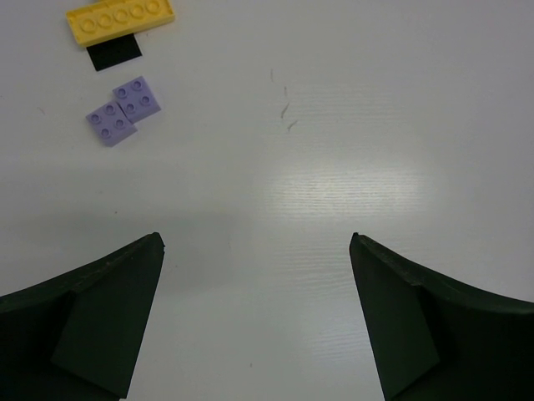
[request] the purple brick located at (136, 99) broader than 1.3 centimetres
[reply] Yes
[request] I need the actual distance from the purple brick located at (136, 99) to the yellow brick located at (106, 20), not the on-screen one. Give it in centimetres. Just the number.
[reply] 8.3
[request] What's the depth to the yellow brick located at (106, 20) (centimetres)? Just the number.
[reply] 31.1
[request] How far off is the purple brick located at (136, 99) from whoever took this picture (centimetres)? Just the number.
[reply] 31.0
